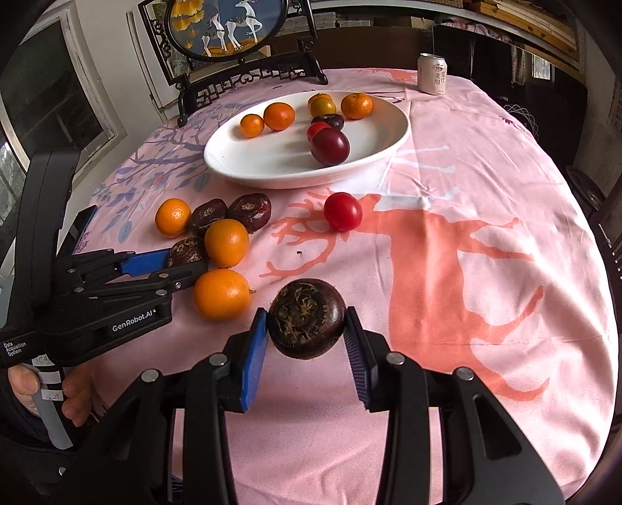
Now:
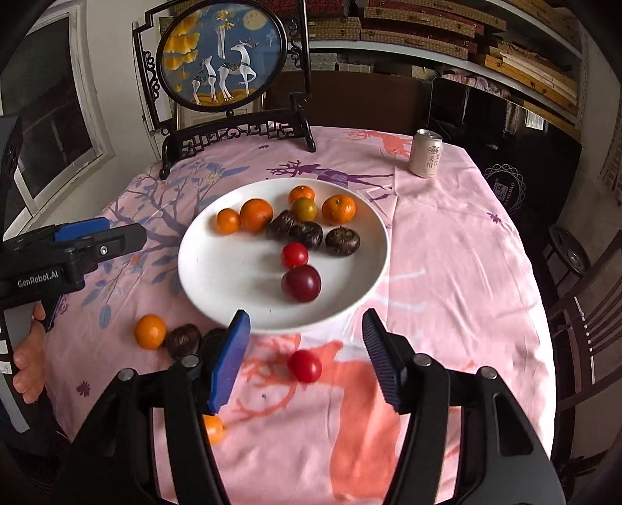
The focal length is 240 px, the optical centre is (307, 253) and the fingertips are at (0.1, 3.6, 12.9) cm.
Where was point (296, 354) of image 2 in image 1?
[333, 196]
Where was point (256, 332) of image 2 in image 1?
[286, 181]
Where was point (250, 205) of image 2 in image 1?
[272, 107]
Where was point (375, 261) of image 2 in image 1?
[399, 125]
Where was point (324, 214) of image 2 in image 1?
[343, 109]
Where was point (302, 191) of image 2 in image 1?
[319, 96]
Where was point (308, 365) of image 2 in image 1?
[347, 206]
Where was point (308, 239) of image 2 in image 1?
[331, 121]
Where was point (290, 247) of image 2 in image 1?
[314, 126]
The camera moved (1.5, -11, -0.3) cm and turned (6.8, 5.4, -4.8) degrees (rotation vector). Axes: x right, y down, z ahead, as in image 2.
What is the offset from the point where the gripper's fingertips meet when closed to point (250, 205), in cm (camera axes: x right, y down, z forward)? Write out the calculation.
In image 1: (272, 107)
Lens distortion: too large to triangulate
Estimated depth ≈ 30.2 cm
Right of the camera ≈ -7.5 cm
Down from the camera ≈ -6.3 cm
Offset = (right, down, depth) - fingertips = (-7.5, -6.3, 30.2) - (0.1, 3.6, 12.9) = (-7.6, -9.9, 17.3) cm
Between the fingers? no
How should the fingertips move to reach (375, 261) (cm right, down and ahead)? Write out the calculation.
In image 1: (399, 125)
Lens distortion: too large to triangulate
Estimated depth ≈ 25.6 cm
Right of the camera ≈ 7.5 cm
Down from the camera ≈ 0.8 cm
Offset = (right, down, depth) - fingertips = (7.5, 0.8, 25.6) - (0.1, 3.6, 12.9) = (7.4, -2.8, 12.7) cm
Between the fingers? no
